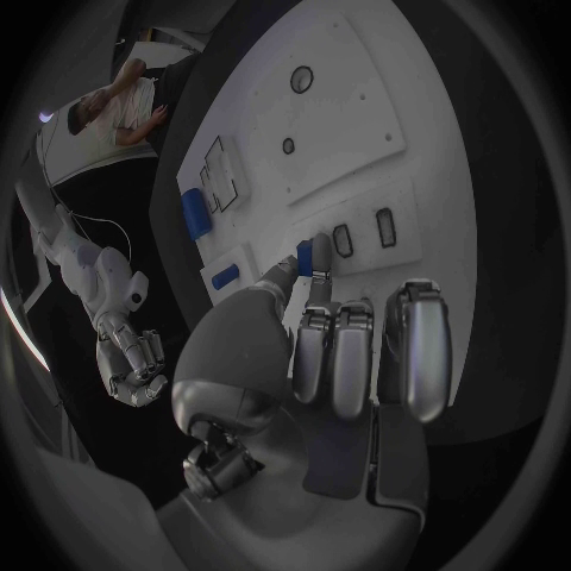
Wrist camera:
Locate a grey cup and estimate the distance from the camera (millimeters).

I'd need a view that shows the grey cup, and this one doesn't.

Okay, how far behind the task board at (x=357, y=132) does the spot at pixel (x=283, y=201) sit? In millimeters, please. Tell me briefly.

Roughly 57 mm.

